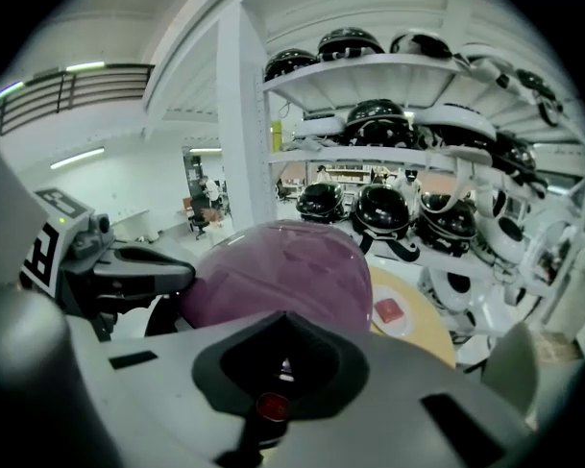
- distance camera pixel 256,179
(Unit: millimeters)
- About 789 mm.
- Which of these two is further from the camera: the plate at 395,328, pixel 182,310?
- The plate at 395,328.
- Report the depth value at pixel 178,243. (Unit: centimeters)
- About 252.8 cm.
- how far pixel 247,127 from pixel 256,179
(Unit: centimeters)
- About 28.7 cm.
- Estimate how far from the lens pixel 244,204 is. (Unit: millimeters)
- About 829 mm.
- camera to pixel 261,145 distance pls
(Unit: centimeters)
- About 73.5 cm.
